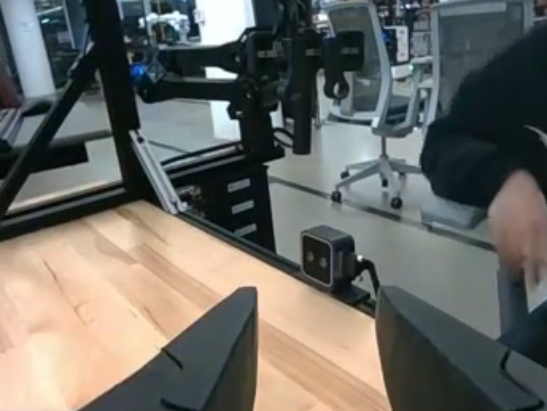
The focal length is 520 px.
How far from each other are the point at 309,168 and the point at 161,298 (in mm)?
3537

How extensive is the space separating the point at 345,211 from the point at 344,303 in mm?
2767

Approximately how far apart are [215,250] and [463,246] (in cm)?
220.4

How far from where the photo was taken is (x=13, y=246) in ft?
2.24

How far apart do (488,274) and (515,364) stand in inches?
93.53

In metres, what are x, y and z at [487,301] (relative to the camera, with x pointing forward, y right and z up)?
(2.057, 0.859, -0.387)

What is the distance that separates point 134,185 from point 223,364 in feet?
2.52

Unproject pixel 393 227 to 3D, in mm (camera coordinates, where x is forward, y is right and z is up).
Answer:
(2858, 665, -120)

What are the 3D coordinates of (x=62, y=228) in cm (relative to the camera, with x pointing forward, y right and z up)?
(72.5, -29.8, -3.3)

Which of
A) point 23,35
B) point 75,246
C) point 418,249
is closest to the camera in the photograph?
point 75,246

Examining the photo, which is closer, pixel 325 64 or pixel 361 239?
pixel 325 64

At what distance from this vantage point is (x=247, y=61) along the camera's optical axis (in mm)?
868

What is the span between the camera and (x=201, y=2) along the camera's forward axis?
459.8cm

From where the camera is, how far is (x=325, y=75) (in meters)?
0.79

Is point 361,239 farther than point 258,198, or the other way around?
point 361,239

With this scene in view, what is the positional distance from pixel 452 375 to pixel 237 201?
2.779 feet

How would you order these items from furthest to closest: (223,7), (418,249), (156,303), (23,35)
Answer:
(223,7)
(23,35)
(418,249)
(156,303)

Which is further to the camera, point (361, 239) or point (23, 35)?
point (23, 35)

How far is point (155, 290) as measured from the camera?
1.690 feet

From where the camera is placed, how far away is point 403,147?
12.210ft

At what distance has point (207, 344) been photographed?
0.08 m

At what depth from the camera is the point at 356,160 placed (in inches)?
155.18

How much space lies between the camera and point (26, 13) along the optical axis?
410.7 cm
